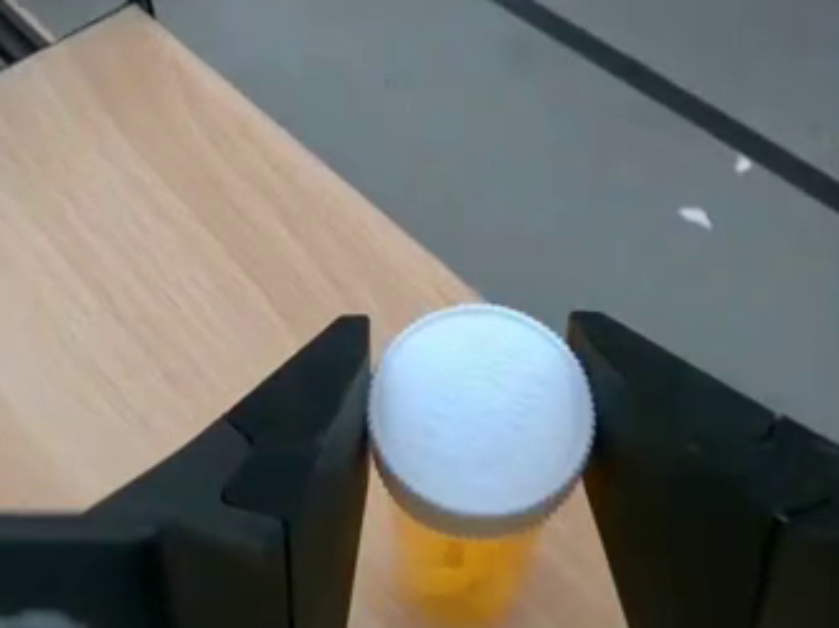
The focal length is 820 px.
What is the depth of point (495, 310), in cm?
10.4
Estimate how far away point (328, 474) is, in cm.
7.1
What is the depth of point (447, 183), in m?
1.512
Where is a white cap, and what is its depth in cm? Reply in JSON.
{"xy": [480, 414], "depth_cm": 9.5}
